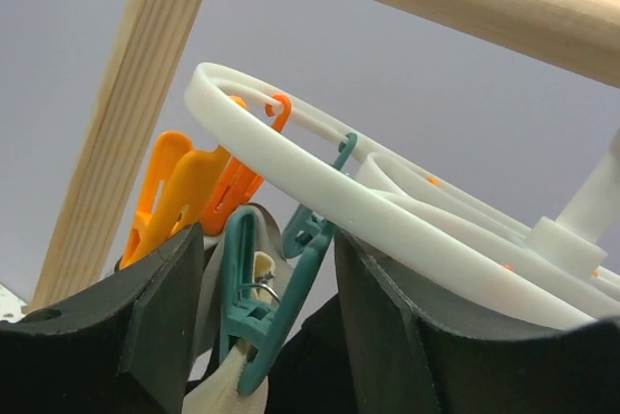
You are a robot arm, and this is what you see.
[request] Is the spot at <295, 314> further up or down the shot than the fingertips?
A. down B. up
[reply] A
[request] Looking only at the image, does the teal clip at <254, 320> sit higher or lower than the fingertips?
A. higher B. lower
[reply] B
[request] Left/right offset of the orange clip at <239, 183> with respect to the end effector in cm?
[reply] Left 1.0 cm.
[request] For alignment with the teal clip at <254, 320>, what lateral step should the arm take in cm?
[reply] Left 0.4 cm.
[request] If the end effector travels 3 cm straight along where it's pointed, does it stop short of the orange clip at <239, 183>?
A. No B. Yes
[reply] A
